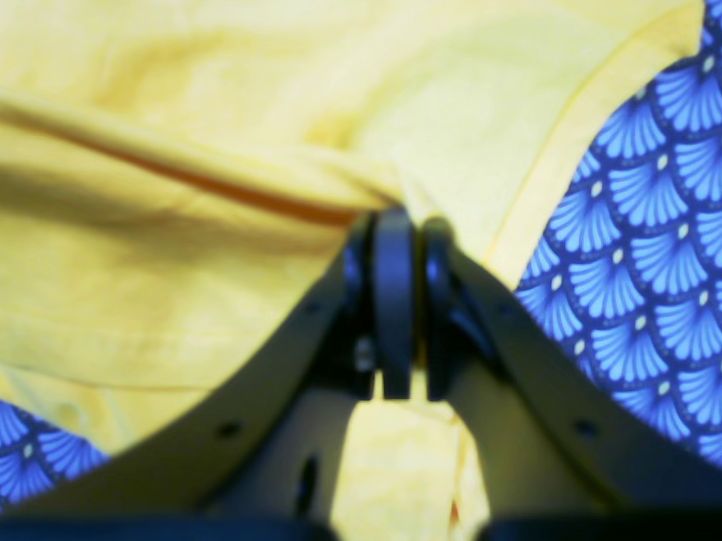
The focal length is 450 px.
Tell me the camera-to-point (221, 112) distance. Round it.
Estimated at 7 inches.
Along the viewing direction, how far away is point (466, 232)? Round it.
I'd estimate 7 inches.
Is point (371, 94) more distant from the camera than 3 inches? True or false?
True
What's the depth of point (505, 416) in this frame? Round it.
Its depth is about 3 inches.
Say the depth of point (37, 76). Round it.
I'd estimate 7 inches.
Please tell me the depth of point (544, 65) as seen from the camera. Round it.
6 inches, roughly.
